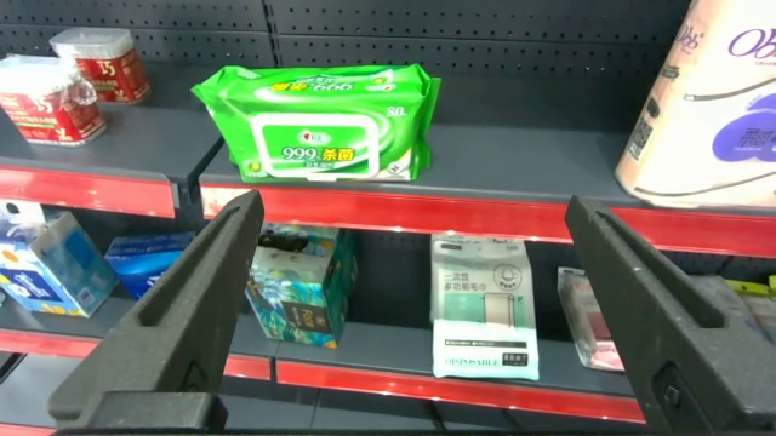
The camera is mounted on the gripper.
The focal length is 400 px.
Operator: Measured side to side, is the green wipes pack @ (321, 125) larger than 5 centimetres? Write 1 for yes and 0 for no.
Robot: 1
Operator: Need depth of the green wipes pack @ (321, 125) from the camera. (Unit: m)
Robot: Approximately 0.347 metres
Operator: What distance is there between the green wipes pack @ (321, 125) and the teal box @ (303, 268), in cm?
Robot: Approximately 28.3 centimetres
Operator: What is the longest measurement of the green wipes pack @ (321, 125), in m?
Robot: Approximately 0.194 metres
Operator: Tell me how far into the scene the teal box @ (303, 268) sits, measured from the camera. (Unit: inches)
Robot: Approximately 22.8 inches
